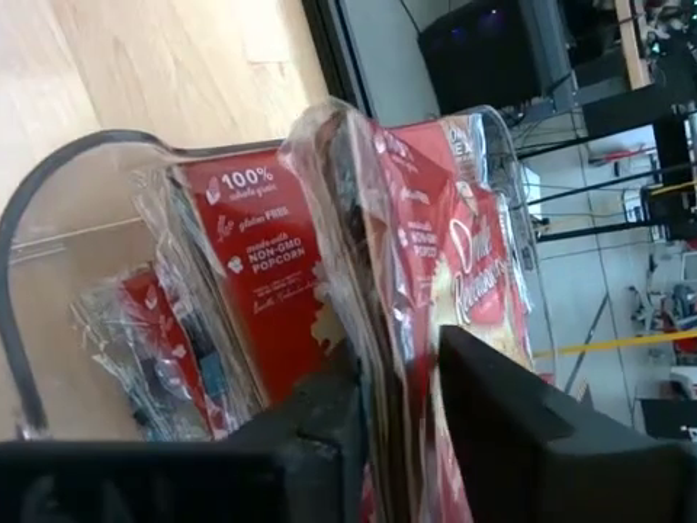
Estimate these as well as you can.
Relative to the camera, the spot at column 690, row 141 sits at a depth of 202.4 cm.
In terms of distance to the camera, between the spot at column 150, row 372 and the spot at column 543, row 86 the larger belongs to the spot at column 543, row 86.
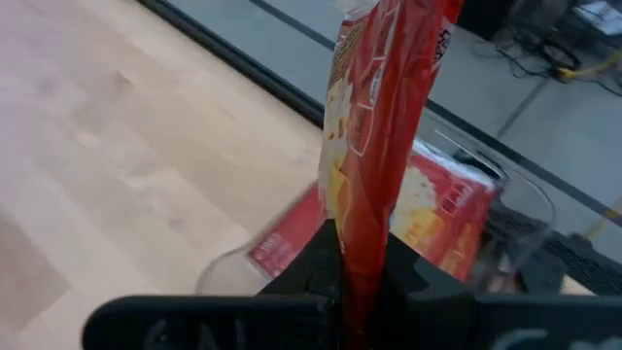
Relative to the camera, the spot at column 211, row 81 sits at a depth of 42.6 cm.
In terms of distance to the camera, between the spot at column 229, row 183 and the spot at column 580, row 157 the larger belongs to the spot at column 580, row 157.
